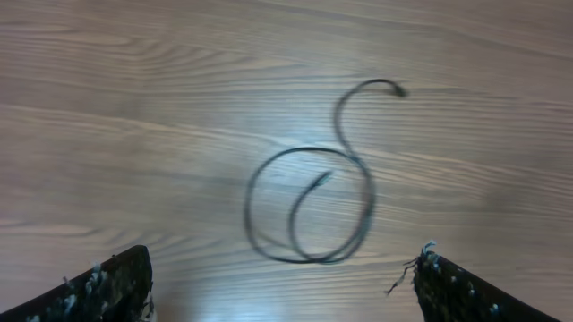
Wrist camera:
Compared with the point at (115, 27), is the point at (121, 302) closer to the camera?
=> Yep.
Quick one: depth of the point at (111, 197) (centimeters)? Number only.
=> 42.0
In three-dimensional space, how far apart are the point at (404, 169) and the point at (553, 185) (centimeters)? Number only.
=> 27.3
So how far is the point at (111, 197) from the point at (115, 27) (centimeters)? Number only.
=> 25.4
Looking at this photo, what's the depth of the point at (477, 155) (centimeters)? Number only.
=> 48.3
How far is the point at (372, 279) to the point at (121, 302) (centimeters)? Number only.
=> 43.9
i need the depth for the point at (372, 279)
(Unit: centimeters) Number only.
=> 45.4
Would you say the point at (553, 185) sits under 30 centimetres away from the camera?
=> Nope.
